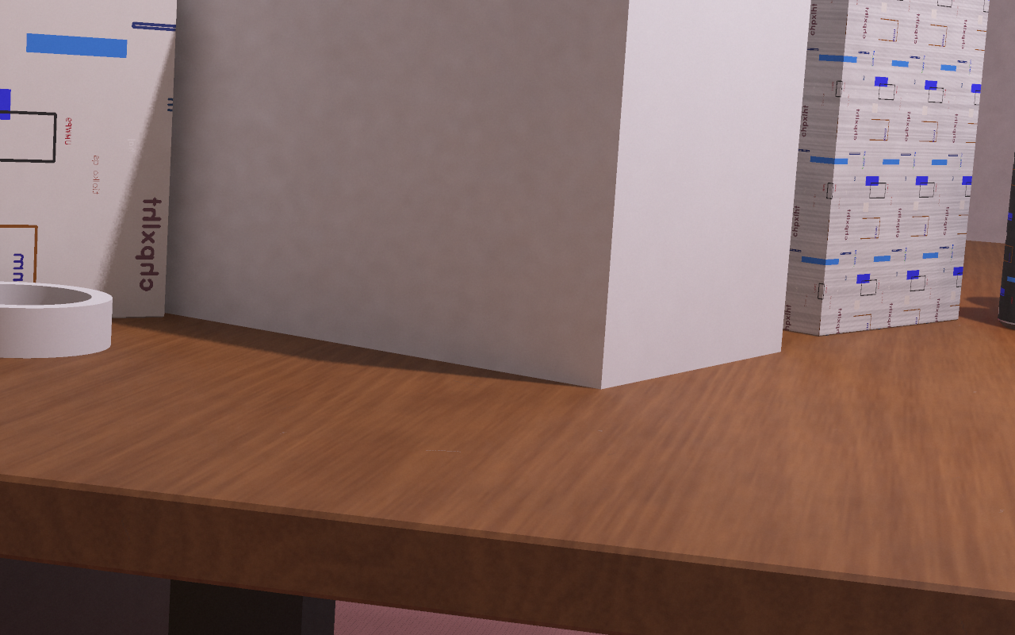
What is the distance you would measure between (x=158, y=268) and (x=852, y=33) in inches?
17.19

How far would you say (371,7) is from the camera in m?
0.961

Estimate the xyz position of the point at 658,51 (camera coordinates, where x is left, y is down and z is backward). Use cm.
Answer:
(-7.4, -13.0, -90.4)

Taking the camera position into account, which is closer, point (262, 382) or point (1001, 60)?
point (262, 382)

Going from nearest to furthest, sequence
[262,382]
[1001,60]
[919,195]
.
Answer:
[262,382] → [919,195] → [1001,60]

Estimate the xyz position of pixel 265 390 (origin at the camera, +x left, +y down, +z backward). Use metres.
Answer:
(0.109, 0.033, -0.838)

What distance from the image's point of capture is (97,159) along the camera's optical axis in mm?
1006

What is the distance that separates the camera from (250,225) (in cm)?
101.9

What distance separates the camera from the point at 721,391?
91.6cm

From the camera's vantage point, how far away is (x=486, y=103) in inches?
36.42

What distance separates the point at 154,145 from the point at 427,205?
0.570 feet

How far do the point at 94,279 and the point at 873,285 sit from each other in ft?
1.597

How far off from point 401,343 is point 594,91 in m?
0.173

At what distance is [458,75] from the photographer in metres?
0.933

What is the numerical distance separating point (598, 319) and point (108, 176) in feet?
0.969

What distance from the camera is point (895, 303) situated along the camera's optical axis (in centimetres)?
120.2

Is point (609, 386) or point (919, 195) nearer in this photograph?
point (609, 386)

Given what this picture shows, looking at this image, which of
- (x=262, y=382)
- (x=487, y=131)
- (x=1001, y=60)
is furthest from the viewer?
(x=1001, y=60)

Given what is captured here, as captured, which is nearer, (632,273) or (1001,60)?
(632,273)

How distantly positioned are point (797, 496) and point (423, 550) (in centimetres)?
15.7

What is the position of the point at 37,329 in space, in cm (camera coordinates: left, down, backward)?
(22.3, 0.6, -88.2)

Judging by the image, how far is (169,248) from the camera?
1054 millimetres

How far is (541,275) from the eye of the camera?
91.4cm
